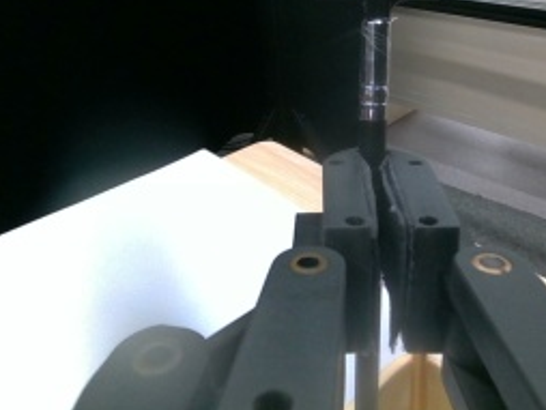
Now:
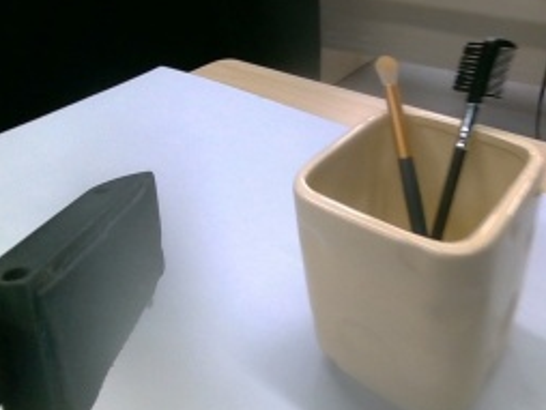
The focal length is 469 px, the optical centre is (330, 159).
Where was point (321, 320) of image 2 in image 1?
out of view
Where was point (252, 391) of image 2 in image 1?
out of view
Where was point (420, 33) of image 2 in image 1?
[471, 94]
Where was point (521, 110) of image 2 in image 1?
out of view
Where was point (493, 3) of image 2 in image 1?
out of view
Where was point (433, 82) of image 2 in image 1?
[480, 138]
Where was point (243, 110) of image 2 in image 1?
[278, 220]
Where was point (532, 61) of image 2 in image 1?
out of view
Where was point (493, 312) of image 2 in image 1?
out of view
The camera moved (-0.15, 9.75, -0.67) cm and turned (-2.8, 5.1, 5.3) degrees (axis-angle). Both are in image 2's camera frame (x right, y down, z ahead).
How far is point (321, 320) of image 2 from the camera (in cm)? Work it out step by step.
Same point in image 1: out of view, so can't triangulate
Depth by eye ≈ 21.8 cm
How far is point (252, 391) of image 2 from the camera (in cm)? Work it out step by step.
Same point in image 1: out of view, so can't triangulate
Depth by eye ≈ 23.0 cm
